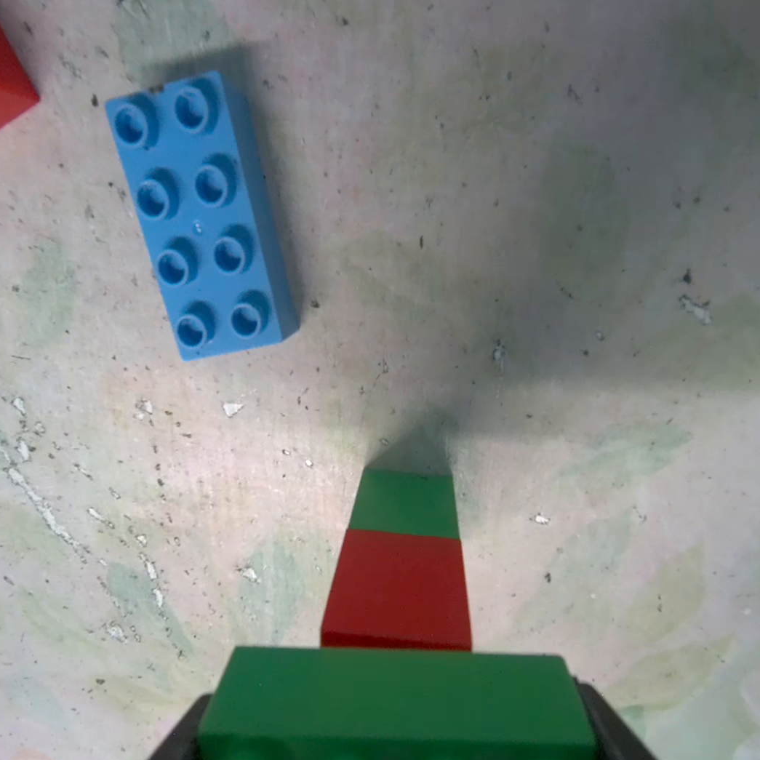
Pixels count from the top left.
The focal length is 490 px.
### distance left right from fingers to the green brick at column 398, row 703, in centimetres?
right: 0.2 cm

